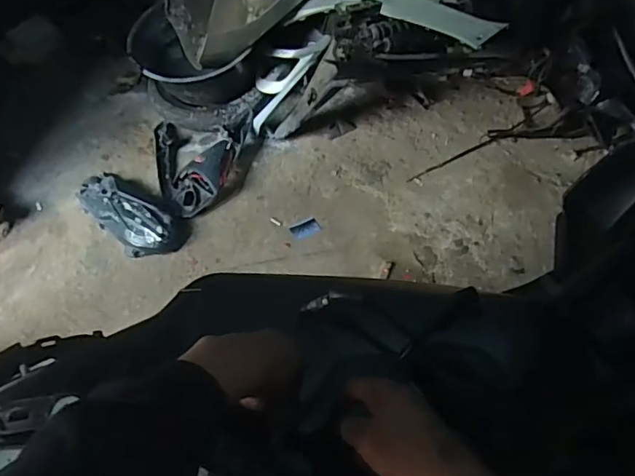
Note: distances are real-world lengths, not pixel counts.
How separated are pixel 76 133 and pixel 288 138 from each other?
760 millimetres

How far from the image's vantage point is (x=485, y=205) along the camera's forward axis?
1603 millimetres

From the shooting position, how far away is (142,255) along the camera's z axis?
160.0 centimetres

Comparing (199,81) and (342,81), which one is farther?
(199,81)

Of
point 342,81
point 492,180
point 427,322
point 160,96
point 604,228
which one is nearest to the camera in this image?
point 427,322

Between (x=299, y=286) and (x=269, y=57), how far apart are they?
4.531 ft

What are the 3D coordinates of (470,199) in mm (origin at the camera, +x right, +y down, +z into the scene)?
(472, -118, 1624)

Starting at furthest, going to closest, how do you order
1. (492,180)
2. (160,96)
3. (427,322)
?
(160,96), (492,180), (427,322)

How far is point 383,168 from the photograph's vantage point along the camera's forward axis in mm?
1709

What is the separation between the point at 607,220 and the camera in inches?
35.92

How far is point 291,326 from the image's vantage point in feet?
1.951

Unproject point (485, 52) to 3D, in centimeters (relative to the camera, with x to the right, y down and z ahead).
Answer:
(42.4, -46.6, 132.8)

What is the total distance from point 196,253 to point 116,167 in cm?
47.9

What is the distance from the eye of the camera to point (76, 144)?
1865mm

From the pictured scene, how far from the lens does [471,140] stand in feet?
5.631

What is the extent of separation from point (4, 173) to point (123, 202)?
20.60 inches

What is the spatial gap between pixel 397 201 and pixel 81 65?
1373 mm

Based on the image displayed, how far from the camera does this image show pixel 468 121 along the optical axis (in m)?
1.747

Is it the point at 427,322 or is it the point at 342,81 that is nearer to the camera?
the point at 427,322

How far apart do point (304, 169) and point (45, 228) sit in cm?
84.9

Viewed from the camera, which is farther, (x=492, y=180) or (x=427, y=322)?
(x=492, y=180)

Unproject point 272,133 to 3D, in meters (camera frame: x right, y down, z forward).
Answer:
(-0.148, -0.349, 1.771)

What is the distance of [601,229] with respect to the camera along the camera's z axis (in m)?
0.926
